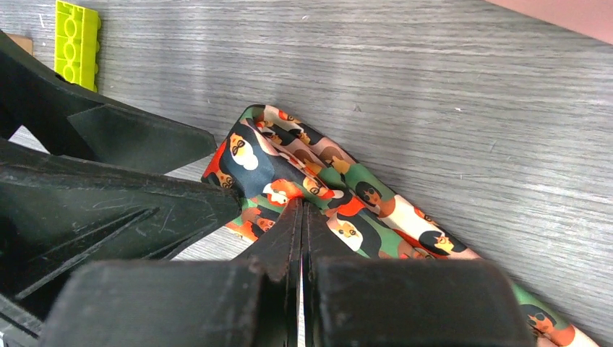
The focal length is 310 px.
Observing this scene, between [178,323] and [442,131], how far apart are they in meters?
0.139

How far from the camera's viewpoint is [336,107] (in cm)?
16.2

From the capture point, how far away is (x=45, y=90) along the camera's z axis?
14.4 centimetres

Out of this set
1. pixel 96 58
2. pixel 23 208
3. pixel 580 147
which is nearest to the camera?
pixel 23 208

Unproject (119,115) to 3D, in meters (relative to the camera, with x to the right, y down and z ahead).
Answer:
(-0.098, -0.031, 0.161)

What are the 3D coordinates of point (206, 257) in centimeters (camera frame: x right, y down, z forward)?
(-7.2, 5.9, 22.1)

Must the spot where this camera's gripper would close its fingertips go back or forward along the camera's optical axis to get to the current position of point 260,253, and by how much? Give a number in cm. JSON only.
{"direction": "back", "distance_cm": 6.3}

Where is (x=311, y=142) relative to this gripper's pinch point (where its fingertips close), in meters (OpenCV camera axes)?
(0.005, -0.033, 0.011)

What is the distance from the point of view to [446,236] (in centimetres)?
14.2

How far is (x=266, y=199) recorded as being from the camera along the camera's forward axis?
0.455 ft

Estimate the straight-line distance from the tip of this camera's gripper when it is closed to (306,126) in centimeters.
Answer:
4.4

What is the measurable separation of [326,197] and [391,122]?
0.049 m

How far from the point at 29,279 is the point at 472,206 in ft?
0.569

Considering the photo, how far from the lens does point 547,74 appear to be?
123 millimetres

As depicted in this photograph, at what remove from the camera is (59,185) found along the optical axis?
0.321 feet

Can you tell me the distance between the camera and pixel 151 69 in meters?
0.211

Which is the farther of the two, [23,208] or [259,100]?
[259,100]

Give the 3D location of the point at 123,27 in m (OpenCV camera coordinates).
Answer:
(-0.128, -0.102, 0.215)

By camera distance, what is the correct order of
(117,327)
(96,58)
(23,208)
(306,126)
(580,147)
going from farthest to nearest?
(96,58), (306,126), (580,147), (23,208), (117,327)

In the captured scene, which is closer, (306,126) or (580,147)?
(580,147)

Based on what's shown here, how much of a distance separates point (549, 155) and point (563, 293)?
2.38 inches

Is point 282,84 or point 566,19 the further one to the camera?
point 282,84

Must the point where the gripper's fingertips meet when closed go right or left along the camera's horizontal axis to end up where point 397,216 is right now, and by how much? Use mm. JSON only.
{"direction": "right", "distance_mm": 46}

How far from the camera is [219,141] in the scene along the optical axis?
197mm

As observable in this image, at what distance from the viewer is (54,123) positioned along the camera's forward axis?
0.498ft

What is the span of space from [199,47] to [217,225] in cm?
11.7
